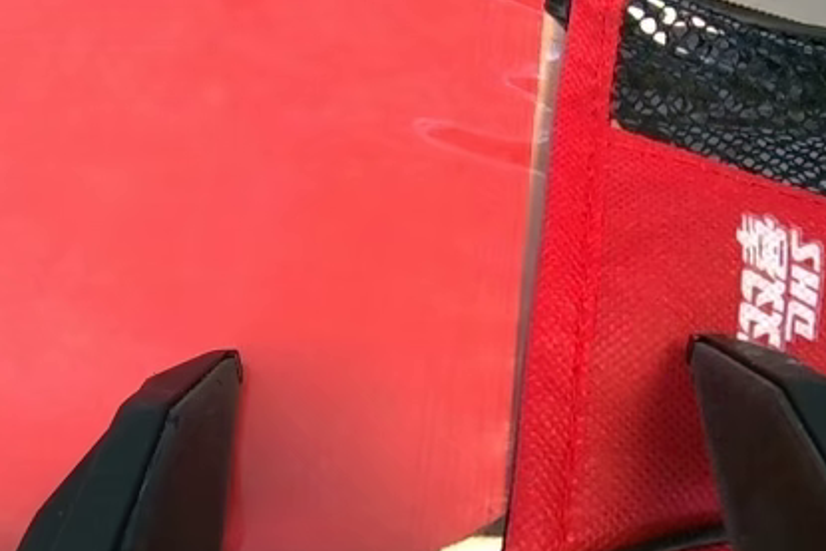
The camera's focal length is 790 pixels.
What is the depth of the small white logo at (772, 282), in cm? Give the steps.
Actual span ≈ 1.4 cm
Edge pixels: (741, 282), (821, 282)
Span in the image = 821 - 741 = 80 px
Depth = focal length * actual span / span in the image = 790 * 1.4 / 80 = 13.8 cm
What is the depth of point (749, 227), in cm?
13.7
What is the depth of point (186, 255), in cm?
13.5
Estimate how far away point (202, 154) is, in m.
0.145
